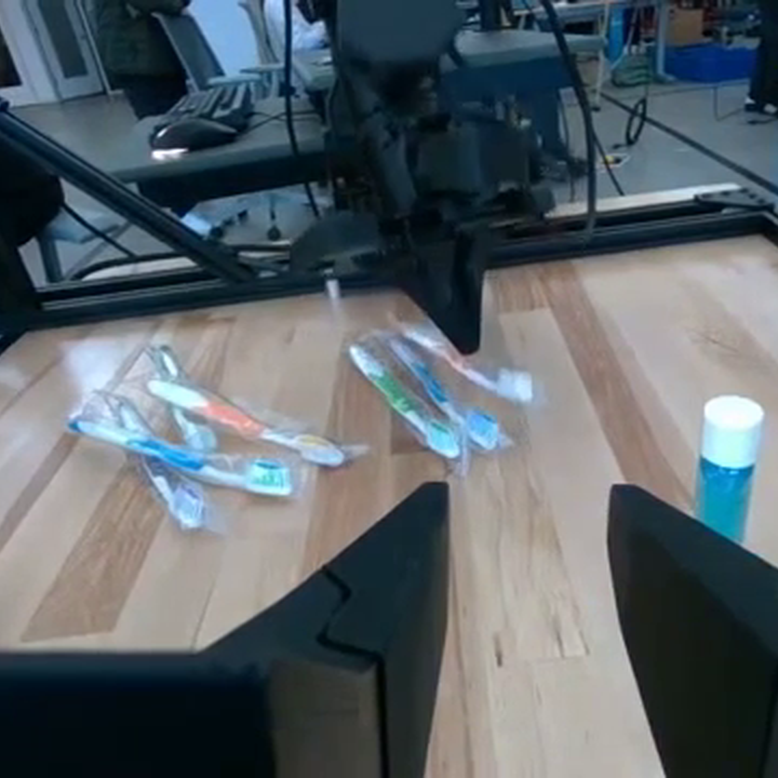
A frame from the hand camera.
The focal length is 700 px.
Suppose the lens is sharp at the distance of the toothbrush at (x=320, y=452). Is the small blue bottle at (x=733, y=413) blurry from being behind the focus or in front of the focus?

In front of the focus.

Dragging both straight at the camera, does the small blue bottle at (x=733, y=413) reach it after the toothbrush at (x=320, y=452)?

No.

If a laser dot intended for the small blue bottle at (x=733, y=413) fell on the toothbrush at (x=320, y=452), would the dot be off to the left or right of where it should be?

Left.

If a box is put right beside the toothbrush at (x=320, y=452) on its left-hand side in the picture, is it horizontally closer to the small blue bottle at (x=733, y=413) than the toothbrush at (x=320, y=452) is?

No.

